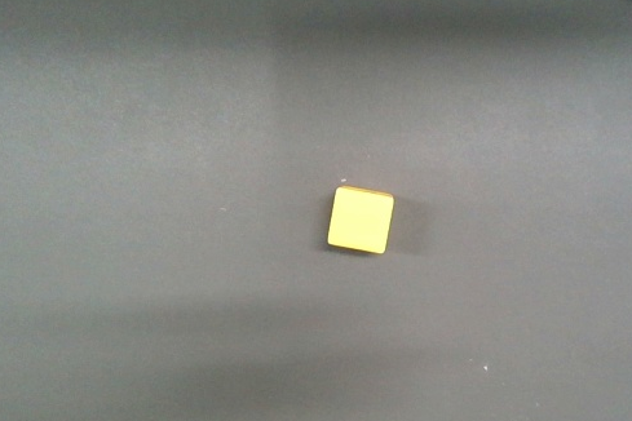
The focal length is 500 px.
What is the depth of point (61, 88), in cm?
45.7
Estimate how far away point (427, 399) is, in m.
0.511
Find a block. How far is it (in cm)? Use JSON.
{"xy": [361, 216], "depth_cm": 42.5}
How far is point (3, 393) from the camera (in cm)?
51.1
